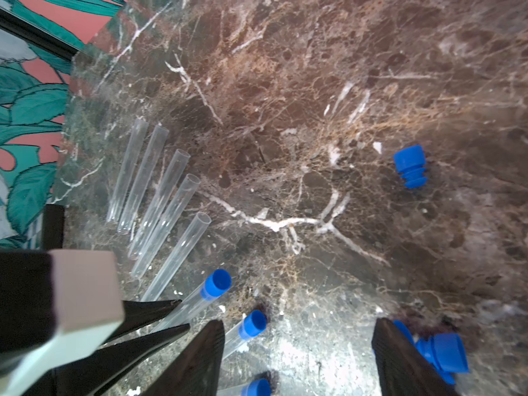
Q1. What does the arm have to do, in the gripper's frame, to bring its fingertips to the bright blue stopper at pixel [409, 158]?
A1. right: 6.3 centimeters, up: 5.3 centimeters, forward: 5.9 centimeters

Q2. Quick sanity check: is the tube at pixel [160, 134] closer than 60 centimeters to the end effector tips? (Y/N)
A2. Y

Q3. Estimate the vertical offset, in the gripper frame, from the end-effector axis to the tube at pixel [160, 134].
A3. up: 3.5 centimeters

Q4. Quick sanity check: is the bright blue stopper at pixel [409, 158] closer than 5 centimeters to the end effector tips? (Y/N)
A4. N

